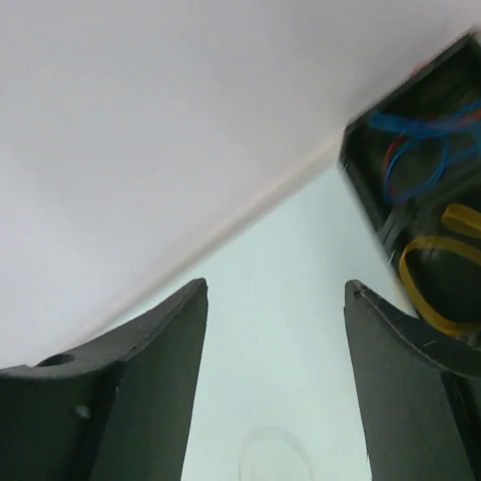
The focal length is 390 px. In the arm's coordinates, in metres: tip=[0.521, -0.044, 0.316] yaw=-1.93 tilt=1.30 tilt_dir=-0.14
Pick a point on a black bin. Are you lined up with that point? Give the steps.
Black bin: pixel (359, 180)
Where the gripper would land, going straight down: (470, 339)
Gap right in the picture ≈ -0.076 m
Gap up in the picture ≈ 0.170 m
Picture right, in the arm's axes = (cos(yaw), sin(yaw)) = (cos(-1.93), sin(-1.93)) = (-0.352, -0.936)
Picture up, in the arm's axes = (-sin(yaw), cos(yaw)) = (0.936, -0.352)
Move = gap right × picture right + gap up × picture up = -0.076 × (-0.352, -0.936) + 0.170 × (0.936, -0.352) = (0.186, 0.011) m
Target = tip + move = (0.521, -0.044) + (0.186, 0.011) = (0.707, -0.033) m
Length of the move = √(0.186² + 0.011²) = 0.186 m
Lined up (within 0.02 m)? 0.186 ≥ 0.02, so no
